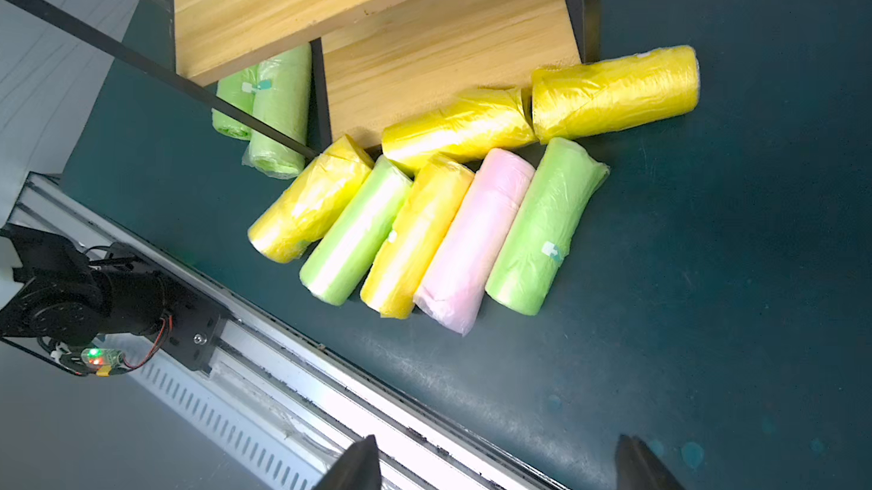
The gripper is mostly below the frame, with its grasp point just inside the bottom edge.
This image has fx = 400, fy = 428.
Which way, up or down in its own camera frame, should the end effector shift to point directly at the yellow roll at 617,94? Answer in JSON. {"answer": "up"}
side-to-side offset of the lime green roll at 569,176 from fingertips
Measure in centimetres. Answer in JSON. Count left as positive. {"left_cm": -6.7}
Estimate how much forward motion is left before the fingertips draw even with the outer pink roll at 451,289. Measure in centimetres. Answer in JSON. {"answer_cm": 22.1}
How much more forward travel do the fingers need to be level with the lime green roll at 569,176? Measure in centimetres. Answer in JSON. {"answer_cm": 25.8}
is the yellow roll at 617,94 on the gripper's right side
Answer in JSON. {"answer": true}
